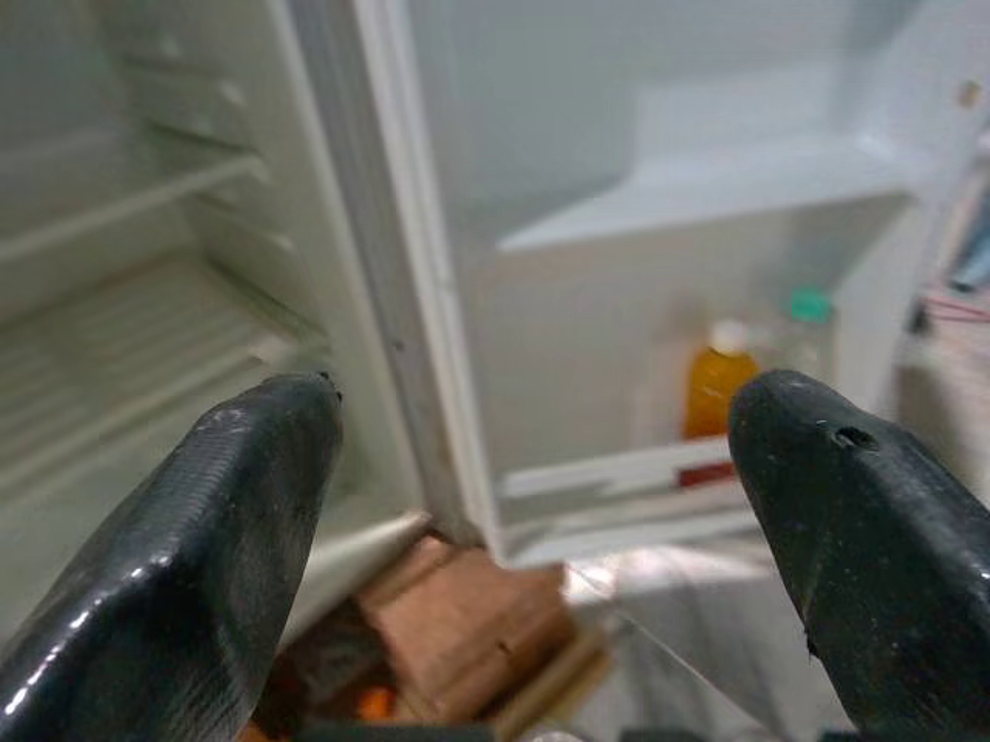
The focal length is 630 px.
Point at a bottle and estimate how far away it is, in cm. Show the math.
Location: (806, 348)
Edge pixels: (785, 336), (831, 336)
Size in the image = 831 - 785 = 46 px
Physical size: about 3.9 cm
Depth = focal length * physical size / size in the image = 630 * 3.9 / 46 = 53.4 cm
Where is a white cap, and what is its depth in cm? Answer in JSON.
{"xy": [730, 336], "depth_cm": 54.1}
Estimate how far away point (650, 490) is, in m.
0.62
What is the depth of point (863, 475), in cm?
6.9
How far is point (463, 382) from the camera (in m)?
0.48
